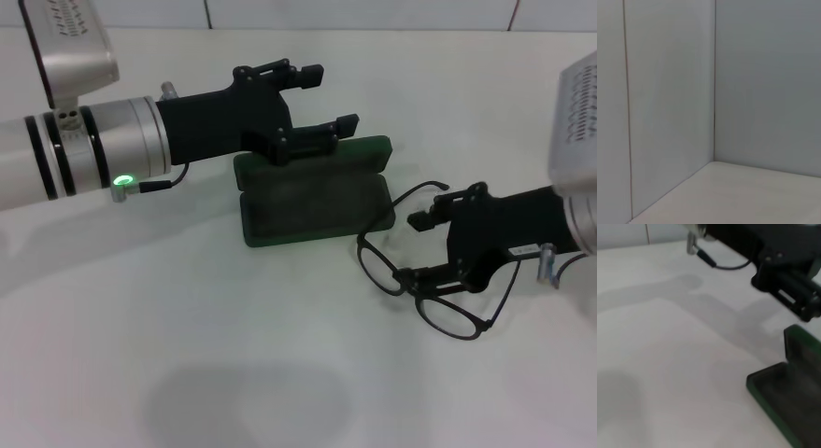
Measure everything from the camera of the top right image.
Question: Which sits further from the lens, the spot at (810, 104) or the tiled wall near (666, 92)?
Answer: The spot at (810, 104).

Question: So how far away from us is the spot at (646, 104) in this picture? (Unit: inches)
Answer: 20.7 in.

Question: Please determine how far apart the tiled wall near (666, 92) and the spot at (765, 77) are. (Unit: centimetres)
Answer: 29.3 cm.

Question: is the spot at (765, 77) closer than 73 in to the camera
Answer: Yes.

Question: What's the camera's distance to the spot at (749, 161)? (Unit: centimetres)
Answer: 81.2 cm.

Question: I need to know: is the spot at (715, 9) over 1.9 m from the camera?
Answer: No.

